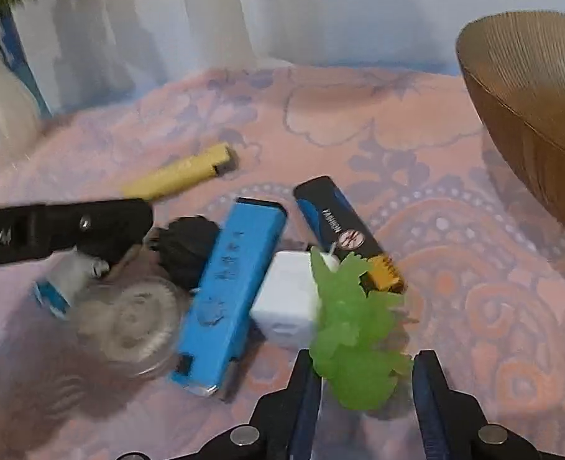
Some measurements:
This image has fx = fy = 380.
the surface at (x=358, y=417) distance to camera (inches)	4.7
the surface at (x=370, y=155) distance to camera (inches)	8.7
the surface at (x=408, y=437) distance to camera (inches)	4.3
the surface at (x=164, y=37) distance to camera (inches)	16.0
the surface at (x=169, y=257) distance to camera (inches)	6.7
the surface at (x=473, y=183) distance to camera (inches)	7.2
